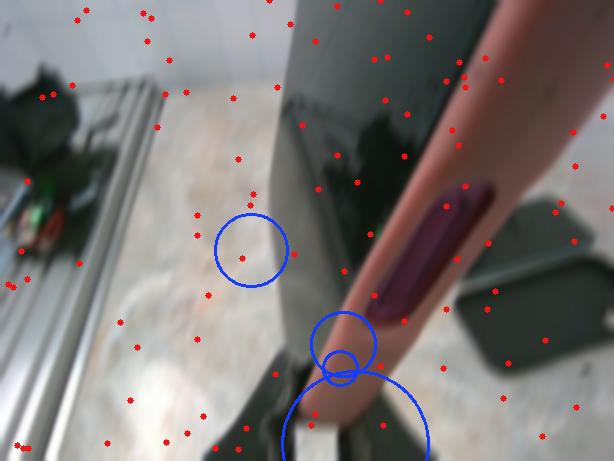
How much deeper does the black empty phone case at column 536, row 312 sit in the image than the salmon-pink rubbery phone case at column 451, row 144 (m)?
About 0.268 metres.
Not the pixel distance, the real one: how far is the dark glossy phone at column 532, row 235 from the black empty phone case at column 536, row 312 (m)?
About 0.083 metres.
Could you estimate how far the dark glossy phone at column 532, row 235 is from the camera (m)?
About 0.354 metres.
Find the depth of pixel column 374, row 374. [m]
About 0.061 metres.
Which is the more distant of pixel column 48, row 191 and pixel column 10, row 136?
Pixel column 48, row 191.
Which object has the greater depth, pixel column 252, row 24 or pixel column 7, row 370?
Pixel column 252, row 24.
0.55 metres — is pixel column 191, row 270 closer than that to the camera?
Yes.
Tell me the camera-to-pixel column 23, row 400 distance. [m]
About 0.293 metres.
